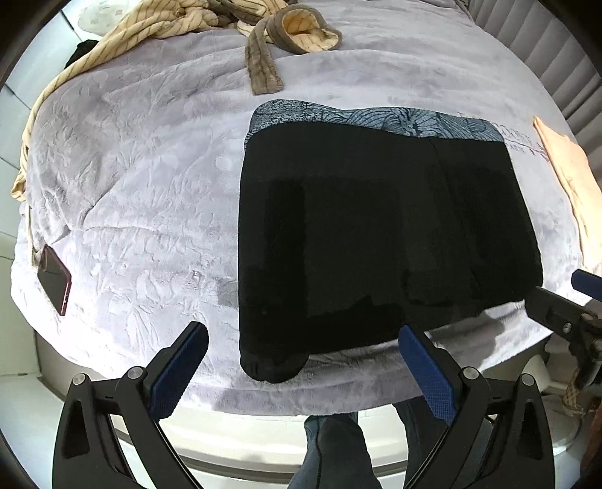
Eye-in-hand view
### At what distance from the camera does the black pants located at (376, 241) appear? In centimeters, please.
14.5 cm

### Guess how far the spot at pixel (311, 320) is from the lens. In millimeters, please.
137 mm

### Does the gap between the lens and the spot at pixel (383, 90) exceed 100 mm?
yes

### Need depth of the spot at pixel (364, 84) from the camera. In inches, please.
10.0 in

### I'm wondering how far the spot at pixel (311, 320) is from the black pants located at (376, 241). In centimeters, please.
6.5 cm

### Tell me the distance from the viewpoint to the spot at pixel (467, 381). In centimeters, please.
5.7 cm

